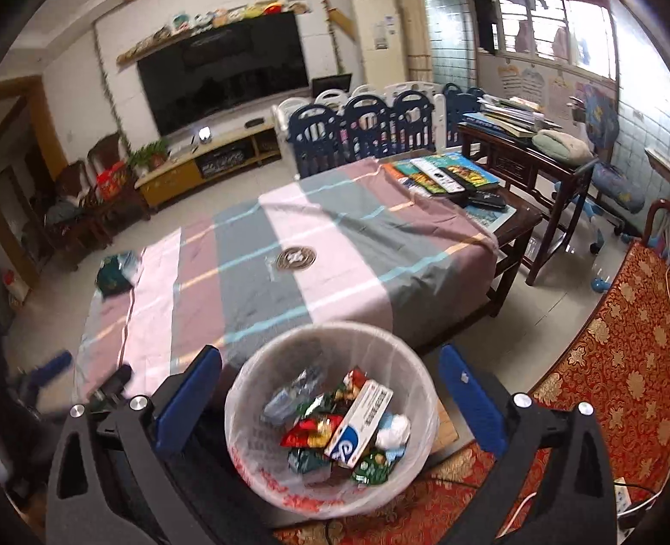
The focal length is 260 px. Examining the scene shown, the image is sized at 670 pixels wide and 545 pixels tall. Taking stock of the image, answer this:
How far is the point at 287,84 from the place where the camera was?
2.21m

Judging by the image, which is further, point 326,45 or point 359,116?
point 326,45

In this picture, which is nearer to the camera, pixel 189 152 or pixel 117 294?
pixel 117 294

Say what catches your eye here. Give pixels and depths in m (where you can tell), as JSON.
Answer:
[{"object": "dark wooden side table", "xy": [529, 165], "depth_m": 0.686}, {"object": "white lined trash bin", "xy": [328, 330], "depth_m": 0.390}, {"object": "power strip", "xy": [621, 499]}, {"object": "crumpled white tissue wad", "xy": [394, 430], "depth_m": 0.323}]

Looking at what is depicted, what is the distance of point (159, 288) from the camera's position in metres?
0.54

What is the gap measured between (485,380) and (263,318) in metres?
0.39

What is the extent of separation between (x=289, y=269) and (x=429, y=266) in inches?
10.41

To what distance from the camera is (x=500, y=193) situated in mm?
602

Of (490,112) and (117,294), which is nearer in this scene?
(117,294)

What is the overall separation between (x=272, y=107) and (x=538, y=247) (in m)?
2.05

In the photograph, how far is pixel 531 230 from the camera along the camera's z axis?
0.57 m

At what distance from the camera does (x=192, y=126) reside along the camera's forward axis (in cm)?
209.8

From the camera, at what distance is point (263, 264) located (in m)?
0.54

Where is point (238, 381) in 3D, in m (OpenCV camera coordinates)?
(-0.140, 0.158, 0.340)

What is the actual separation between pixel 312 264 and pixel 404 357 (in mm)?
258

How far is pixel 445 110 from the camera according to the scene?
5.419 ft

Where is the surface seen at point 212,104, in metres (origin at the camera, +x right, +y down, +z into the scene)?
(-1.225, -1.686, 2.052)

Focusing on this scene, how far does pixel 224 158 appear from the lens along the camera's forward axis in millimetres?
2156
